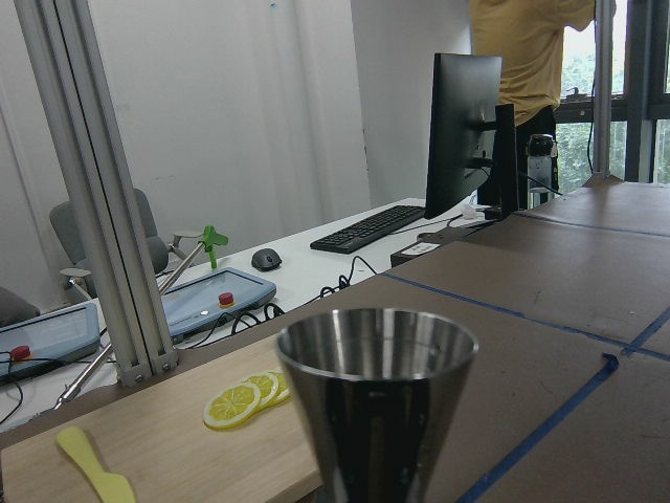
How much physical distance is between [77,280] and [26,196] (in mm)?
513

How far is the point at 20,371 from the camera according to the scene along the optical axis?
32.75 inches

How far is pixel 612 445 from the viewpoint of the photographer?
397 millimetres

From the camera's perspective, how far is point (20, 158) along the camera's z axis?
2.08 metres

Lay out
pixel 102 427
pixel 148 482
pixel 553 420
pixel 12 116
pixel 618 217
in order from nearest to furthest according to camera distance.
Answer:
pixel 148 482 → pixel 553 420 → pixel 102 427 → pixel 618 217 → pixel 12 116

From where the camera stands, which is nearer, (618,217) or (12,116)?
(618,217)

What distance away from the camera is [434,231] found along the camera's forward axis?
1.36 m

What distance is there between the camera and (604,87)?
1184mm

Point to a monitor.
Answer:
(466, 130)

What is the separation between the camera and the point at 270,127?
2822 mm

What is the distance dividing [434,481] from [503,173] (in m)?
0.89

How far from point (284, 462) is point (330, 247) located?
0.95 m

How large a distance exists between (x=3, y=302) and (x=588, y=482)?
1.29 meters

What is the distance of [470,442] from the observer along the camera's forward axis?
42.3cm

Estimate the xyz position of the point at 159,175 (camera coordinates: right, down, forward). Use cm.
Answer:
(-89.5, -40.1, 247.9)

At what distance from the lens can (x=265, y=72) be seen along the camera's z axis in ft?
9.01

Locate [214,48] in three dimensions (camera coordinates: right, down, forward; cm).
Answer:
(-63.7, -107.7, 255.1)

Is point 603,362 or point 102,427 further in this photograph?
point 603,362
